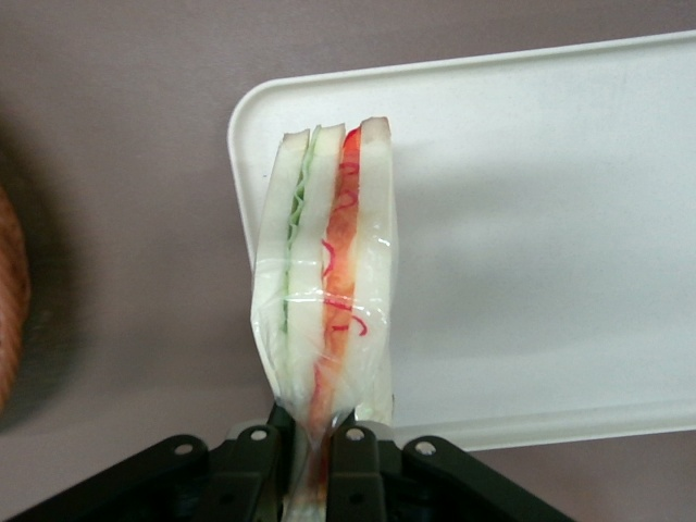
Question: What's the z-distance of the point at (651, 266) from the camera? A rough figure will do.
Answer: about 28 centimetres

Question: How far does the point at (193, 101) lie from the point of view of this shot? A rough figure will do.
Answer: about 25 centimetres

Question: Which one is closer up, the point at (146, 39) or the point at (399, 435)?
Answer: the point at (146, 39)

